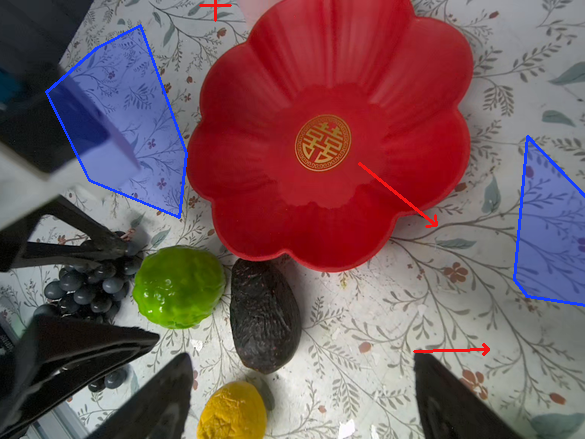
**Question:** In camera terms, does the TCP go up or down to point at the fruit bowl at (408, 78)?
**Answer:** Up.

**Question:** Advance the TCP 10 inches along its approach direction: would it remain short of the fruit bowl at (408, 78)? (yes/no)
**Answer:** No.

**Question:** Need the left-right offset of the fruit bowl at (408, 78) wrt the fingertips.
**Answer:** Right by 3.8 inches.

